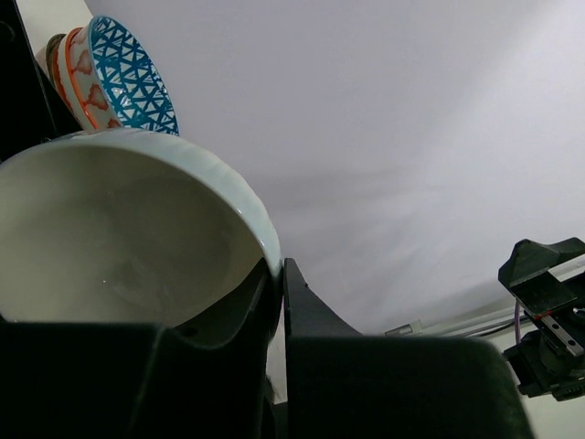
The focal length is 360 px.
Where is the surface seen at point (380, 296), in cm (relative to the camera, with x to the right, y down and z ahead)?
(19.5, 16.3, 77.7)

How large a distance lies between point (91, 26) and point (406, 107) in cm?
46.5

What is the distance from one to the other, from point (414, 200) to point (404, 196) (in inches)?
0.93

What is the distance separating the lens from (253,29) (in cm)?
50.5

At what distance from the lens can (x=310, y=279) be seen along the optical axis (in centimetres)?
73.8

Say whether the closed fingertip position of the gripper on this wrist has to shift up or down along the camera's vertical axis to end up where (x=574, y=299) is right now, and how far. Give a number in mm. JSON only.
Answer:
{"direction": "down", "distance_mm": 67}

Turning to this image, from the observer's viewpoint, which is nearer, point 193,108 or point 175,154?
point 175,154

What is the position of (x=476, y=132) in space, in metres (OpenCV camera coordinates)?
(0.315, -0.152, 0.602)

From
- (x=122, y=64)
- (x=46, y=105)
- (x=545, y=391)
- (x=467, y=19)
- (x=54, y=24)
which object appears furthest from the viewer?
(x=467, y=19)

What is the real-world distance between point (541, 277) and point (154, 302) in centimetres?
42.8

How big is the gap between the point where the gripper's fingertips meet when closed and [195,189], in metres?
0.046

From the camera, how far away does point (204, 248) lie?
0.538ft

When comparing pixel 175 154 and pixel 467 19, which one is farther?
pixel 467 19

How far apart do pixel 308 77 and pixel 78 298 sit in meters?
0.478

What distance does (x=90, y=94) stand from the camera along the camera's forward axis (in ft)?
0.773

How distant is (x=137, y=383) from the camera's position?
3.1 cm

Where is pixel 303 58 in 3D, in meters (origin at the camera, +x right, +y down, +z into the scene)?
(0.018, -0.243, 0.528)

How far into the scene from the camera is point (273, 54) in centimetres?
52.3

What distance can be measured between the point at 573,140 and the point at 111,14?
2.534ft

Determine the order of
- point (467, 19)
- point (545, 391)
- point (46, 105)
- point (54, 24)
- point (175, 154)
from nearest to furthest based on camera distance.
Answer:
point (175, 154), point (46, 105), point (54, 24), point (545, 391), point (467, 19)

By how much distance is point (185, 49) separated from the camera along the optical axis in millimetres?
510

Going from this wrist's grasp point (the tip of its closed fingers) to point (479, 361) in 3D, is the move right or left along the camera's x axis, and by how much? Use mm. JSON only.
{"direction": "right", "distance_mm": 23}

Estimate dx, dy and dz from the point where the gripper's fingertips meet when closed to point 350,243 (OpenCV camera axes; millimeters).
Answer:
(122, 25, 550)

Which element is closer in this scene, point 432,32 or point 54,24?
point 54,24

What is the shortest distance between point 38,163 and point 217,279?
0.084 metres

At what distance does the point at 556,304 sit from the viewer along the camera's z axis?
0.388 meters

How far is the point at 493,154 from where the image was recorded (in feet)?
2.052
